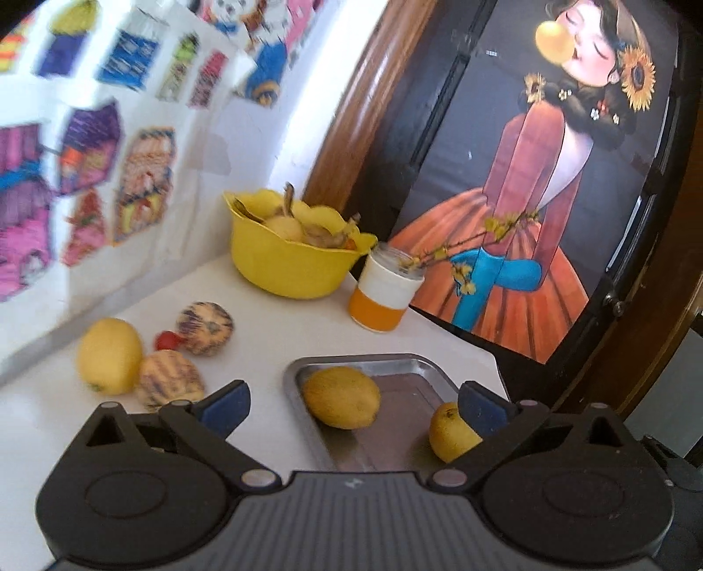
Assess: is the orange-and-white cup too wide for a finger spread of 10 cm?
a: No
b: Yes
a

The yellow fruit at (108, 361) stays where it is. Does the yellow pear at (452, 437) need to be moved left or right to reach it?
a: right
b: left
b

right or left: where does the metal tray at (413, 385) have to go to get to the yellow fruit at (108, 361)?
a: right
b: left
b

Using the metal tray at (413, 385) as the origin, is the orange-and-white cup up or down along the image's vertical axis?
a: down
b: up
b

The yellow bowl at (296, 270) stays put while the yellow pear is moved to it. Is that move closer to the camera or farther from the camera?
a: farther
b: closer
a

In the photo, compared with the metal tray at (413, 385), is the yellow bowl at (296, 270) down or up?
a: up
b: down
a

